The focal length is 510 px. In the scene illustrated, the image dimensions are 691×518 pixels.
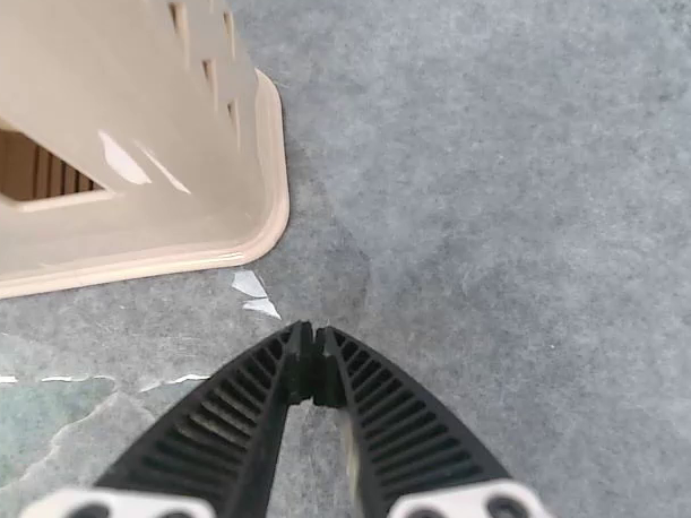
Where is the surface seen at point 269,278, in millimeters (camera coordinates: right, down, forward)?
(-24, 6, 163)

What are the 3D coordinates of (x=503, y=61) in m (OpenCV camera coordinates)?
(0.054, -0.068, 0.174)

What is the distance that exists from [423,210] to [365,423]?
0.09 metres

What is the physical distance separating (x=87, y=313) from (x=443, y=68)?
14.4cm

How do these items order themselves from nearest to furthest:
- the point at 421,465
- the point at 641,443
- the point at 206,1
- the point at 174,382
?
the point at 421,465, the point at 206,1, the point at 641,443, the point at 174,382

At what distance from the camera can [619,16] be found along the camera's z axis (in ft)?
0.57

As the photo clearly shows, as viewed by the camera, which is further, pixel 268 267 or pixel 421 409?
pixel 268 267

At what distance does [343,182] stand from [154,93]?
0.278ft

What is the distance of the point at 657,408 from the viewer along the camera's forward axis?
0.14 meters

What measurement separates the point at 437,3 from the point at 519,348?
0.410 feet

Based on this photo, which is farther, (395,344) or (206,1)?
(395,344)

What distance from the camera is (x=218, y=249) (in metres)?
0.16

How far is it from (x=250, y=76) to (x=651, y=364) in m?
0.15

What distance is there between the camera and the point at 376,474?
3.16 inches

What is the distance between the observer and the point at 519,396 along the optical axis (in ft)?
0.47

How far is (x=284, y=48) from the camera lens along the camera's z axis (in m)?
0.19

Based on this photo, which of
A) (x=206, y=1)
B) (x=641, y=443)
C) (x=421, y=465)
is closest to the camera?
(x=421, y=465)

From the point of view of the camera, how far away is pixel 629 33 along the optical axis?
171 millimetres

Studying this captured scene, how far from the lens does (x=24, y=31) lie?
0.222 feet

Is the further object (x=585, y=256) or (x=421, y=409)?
(x=585, y=256)

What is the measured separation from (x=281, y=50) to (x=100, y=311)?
0.361 feet

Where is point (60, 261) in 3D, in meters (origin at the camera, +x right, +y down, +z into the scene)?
(-0.084, 0.001, 0.153)

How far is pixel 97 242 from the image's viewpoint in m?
0.14
